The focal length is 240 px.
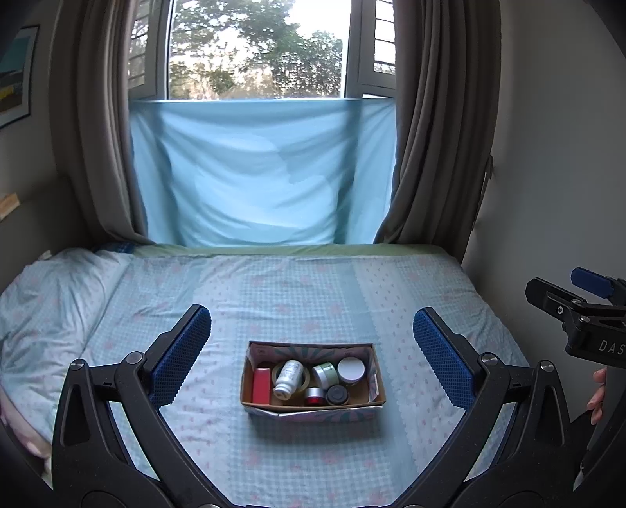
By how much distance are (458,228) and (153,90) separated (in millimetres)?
1674

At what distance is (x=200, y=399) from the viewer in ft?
1.550

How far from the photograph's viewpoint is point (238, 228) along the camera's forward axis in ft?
4.133

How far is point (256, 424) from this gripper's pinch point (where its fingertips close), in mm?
534

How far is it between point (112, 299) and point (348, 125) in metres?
1.268

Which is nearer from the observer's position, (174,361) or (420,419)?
(174,361)

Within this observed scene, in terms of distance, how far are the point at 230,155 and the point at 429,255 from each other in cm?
103.0

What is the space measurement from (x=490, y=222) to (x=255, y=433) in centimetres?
123.8

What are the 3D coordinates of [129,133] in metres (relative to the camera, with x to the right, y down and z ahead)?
(-0.849, -0.489, 0.788)

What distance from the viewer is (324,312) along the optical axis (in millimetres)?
760

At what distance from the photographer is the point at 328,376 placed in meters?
0.517

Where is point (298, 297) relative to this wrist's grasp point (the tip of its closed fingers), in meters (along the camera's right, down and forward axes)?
(-0.051, 0.166, 0.680)

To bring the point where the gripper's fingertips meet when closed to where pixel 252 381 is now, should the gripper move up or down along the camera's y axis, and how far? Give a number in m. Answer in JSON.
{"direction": "down", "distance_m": 0.317}

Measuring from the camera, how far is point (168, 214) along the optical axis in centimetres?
115.8

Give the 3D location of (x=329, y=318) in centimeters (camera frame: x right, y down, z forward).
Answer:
(5.0, 25.4, 74.2)

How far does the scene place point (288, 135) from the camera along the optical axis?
3.308ft

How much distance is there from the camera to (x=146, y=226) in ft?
3.663

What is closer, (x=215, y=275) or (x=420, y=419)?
(x=420, y=419)

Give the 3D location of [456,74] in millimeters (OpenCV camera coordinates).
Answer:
(583, -672, 679)

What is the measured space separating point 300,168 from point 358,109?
393mm

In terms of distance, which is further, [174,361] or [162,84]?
[162,84]

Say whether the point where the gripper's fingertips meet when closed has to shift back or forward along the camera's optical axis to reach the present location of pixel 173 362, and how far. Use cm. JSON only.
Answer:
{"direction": "back", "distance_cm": 5.9}

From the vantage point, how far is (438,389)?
20.39 inches

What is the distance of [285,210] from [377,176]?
0.495 metres

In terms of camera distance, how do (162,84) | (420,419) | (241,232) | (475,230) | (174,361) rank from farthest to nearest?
(241,232), (475,230), (162,84), (420,419), (174,361)

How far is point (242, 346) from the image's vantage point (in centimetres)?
63.3

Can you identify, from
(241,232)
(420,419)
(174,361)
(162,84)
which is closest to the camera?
(174,361)
